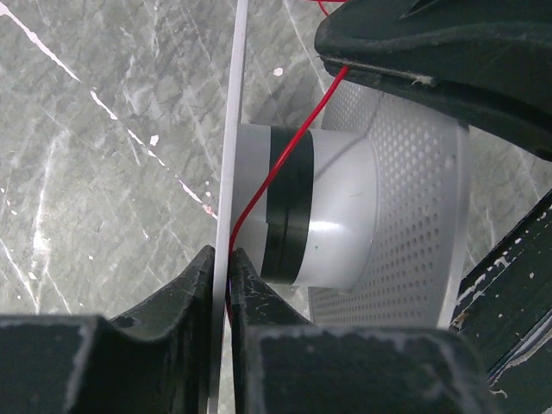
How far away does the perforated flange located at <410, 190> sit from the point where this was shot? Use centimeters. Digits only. 13.2
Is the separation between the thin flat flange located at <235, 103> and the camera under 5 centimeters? Nope.
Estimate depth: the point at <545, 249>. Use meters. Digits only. 0.320
